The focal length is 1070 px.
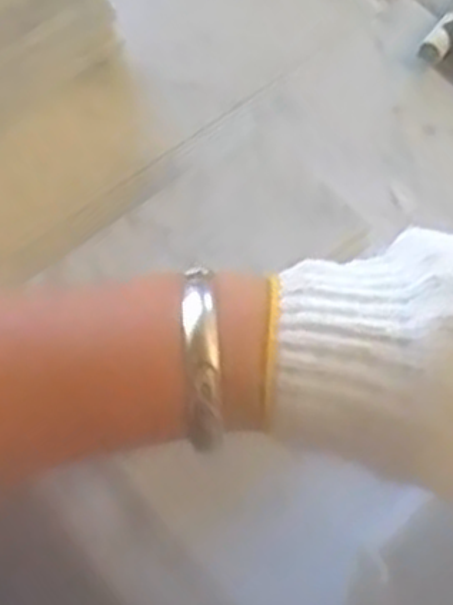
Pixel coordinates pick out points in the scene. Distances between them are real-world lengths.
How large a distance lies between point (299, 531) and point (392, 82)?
10.25 inches

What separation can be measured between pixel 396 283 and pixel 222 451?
7.48 inches

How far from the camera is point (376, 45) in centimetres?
60.1

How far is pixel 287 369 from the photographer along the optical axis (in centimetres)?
30.7

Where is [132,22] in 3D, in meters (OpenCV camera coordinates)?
(-0.054, -0.161, 0.608)

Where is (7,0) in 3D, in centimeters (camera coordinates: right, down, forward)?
(-10.5, -14.4, 50.4)

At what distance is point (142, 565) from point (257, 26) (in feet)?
1.04

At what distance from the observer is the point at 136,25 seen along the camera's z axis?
0.61 metres

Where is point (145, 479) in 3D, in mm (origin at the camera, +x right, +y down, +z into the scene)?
(-38, 82, 492)

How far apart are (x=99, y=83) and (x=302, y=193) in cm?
15.8

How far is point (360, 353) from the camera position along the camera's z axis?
304mm

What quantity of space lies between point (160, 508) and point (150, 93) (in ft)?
0.76

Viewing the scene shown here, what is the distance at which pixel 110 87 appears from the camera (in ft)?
1.94

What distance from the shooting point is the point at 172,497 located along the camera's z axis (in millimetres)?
486

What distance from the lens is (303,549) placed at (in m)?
0.46

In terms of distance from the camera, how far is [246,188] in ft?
1.62

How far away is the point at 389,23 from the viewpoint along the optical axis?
617 millimetres
